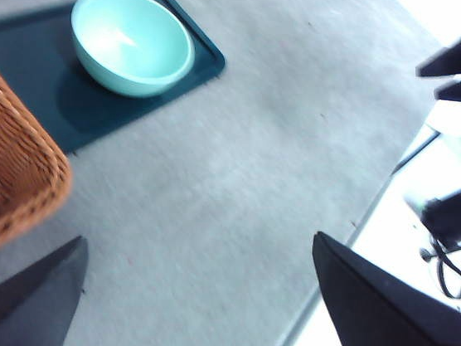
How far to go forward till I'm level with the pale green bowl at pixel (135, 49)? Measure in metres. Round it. 0.35
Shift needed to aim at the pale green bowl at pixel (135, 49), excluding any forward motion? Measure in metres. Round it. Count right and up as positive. (-0.08, 0.03)
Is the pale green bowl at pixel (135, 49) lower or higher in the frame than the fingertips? higher
